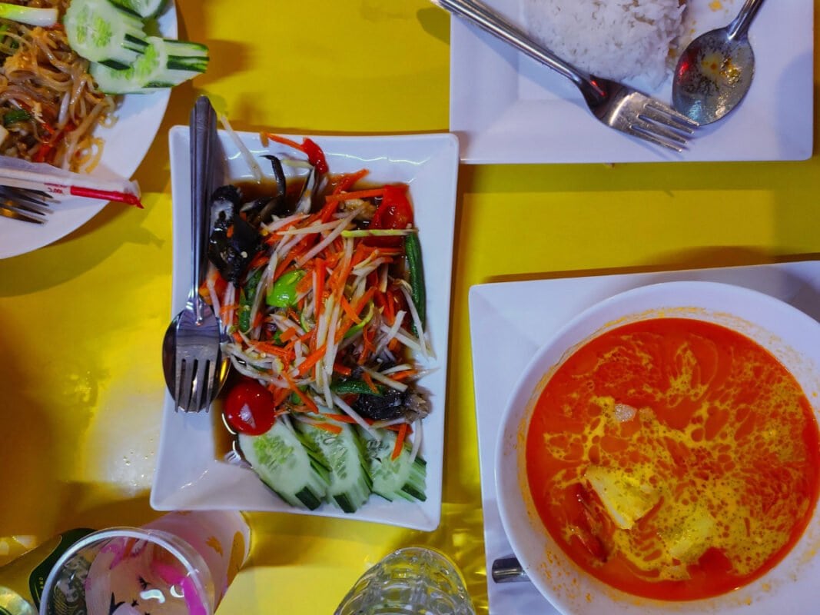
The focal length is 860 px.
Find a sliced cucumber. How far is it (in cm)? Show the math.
Position in the image: (154, 68)
Edges: (97, 83), (207, 53)
Size in pixels = sqrt((207 - 97)^2 + (83 - 53)^2) = 114 px
True size: about 7.0 cm
Distance = focal length * true size / size in pixels = 860 * 7.0 / 114 = 52.8 cm
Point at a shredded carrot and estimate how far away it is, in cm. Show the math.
Position in the image: (319, 285)
Edges: (317, 320), (320, 258)
Size in pixels = sqrt((320 - 317)^2 + (320 - 258)^2) = 62 px
True size: about 3.9 cm
Distance = focal length * true size / size in pixels = 860 * 3.9 / 62 = 54.1 cm
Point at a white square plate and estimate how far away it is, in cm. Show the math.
Position in the image: (436, 234)
Edges: (240, 506), (396, 136)
Size in pixels = sqrt((396 - 240)^2 + (506 - 136)^2) = 402 px
True size: about 25.2 cm
Distance = focal length * true size / size in pixels = 860 * 25.2 / 402 = 53.9 cm
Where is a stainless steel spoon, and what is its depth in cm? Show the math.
Position in the image: (197, 317)
Edges: (192, 410), (204, 98)
Size in pixels = sqrt((204 - 192)^2 + (410 - 98)^2) = 312 px
True size: about 19.9 cm
Distance = focal length * true size / size in pixels = 860 * 19.9 / 312 = 54.9 cm
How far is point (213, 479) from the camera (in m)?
0.55
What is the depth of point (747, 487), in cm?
50.3
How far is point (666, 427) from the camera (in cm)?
50.0
